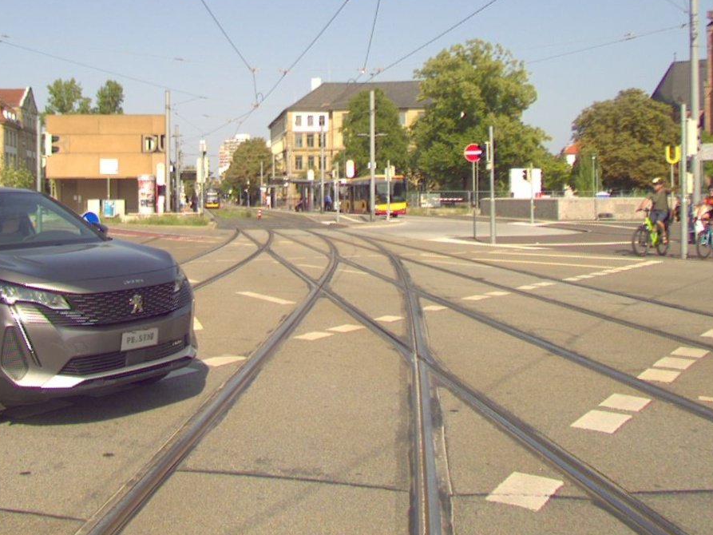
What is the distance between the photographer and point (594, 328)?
31.7 feet

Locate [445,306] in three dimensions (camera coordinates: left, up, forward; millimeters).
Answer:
(-1181, -501, 11599)

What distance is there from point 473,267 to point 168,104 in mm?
28301

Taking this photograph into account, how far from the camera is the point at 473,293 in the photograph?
43.4 ft

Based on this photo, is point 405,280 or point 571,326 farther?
point 405,280

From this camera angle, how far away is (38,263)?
524 centimetres

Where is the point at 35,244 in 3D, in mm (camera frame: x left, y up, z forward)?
(2450, 153, 5808)

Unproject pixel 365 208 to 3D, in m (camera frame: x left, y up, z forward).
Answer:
(-0.48, 4.27, 59.23)

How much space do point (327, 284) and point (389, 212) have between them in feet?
142

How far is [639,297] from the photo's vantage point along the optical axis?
13.1 m

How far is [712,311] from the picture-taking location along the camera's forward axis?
1116 cm

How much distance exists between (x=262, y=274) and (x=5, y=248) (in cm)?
1093

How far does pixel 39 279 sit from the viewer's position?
498cm

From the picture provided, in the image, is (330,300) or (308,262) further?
(308,262)

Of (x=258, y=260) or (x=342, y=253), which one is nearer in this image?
(x=258, y=260)

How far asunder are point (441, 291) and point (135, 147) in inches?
1936

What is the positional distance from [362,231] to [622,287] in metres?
27.1

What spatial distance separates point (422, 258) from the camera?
69.4ft

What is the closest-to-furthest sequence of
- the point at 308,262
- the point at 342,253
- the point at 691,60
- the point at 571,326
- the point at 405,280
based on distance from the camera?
1. the point at 571,326
2. the point at 405,280
3. the point at 308,262
4. the point at 342,253
5. the point at 691,60

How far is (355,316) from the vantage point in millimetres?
10421

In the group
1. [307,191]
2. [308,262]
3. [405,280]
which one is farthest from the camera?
[307,191]

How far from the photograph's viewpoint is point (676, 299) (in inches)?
500

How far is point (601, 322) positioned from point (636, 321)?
0.61 metres
